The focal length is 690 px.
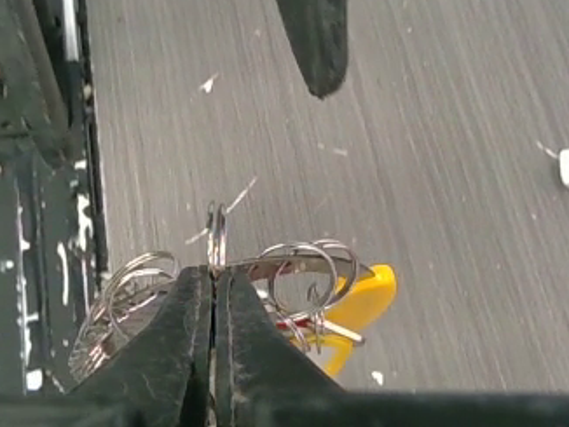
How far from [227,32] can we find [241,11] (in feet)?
0.084

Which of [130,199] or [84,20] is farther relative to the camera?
[84,20]

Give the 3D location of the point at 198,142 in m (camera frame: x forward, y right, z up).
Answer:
(0.573, -0.073, 0.060)

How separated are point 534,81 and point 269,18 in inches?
9.38

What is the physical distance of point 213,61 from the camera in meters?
0.600

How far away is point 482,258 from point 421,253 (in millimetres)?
48

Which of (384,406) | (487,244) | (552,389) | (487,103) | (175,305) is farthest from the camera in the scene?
(487,103)

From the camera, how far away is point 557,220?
0.569 metres

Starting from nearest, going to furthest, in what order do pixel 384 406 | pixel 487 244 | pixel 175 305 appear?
pixel 384 406
pixel 175 305
pixel 487 244

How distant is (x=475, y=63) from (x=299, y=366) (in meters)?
0.569

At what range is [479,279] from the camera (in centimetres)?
54.8

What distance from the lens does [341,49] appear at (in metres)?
0.138

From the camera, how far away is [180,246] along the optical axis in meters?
0.542

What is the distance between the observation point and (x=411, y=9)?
629 mm

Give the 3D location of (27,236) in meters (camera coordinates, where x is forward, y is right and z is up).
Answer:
(0.534, -0.206, -0.018)

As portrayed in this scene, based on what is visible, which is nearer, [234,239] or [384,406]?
[384,406]

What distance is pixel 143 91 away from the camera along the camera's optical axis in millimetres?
586

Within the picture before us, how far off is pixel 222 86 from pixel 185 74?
3.5 cm

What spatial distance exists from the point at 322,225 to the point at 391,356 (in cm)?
11.4

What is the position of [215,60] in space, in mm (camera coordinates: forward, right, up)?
(600, -61, 135)

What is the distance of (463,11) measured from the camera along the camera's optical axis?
0.632 m

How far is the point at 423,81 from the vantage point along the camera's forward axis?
0.605 m

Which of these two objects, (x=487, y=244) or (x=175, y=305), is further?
(x=487, y=244)
